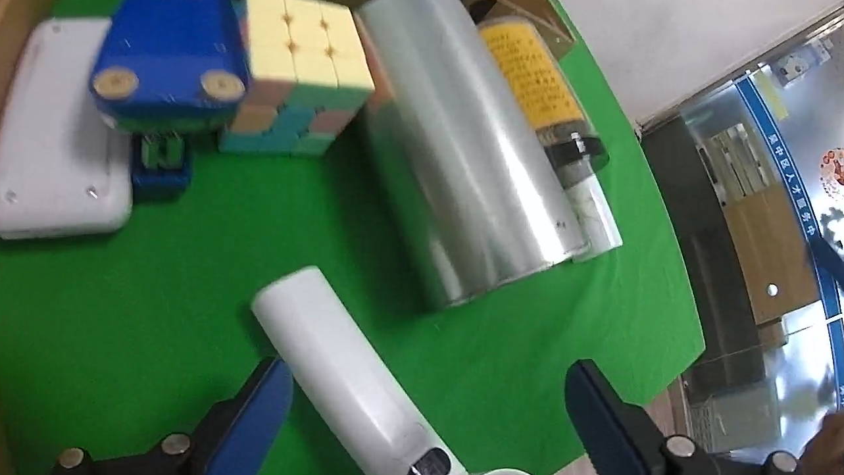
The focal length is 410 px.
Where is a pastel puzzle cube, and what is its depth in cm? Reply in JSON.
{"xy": [302, 71], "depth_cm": 14.6}
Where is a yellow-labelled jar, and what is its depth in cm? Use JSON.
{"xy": [532, 83], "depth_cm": 24.1}
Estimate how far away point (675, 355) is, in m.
0.386
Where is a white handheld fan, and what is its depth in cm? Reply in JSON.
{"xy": [384, 406], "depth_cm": 14.4}
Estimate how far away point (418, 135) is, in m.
0.183
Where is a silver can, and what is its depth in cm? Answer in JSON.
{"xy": [462, 175], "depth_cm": 17.8}
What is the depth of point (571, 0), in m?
1.168
